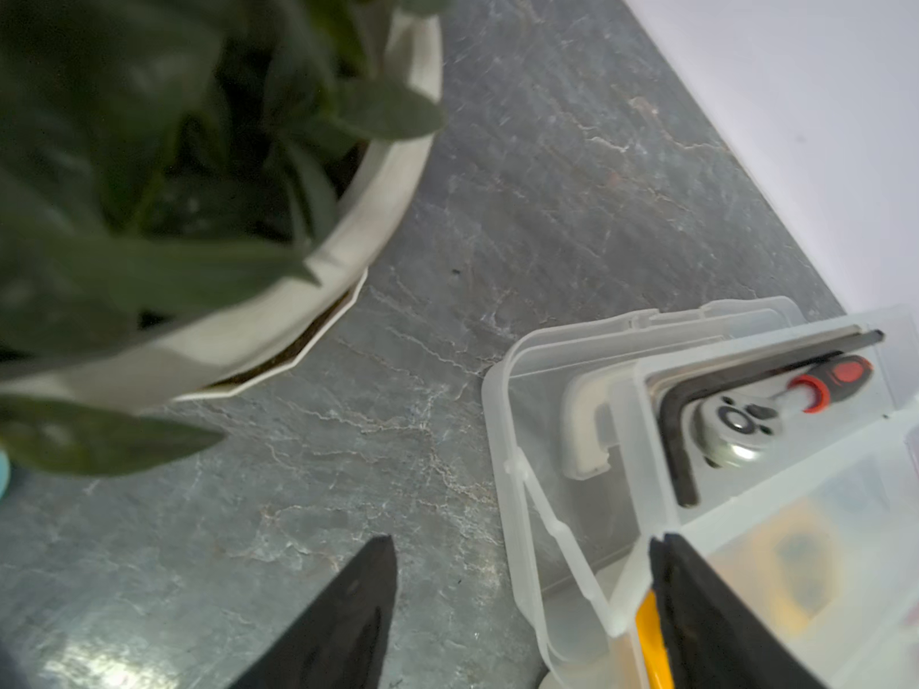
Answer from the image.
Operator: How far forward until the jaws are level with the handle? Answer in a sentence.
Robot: The forward offset of the handle from the gripper's fingertips along the gripper's axis is 10.1 cm.
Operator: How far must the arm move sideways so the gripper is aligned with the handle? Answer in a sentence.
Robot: Compared with the fingertips, the handle sits off to the side by 16.1 cm to the right.
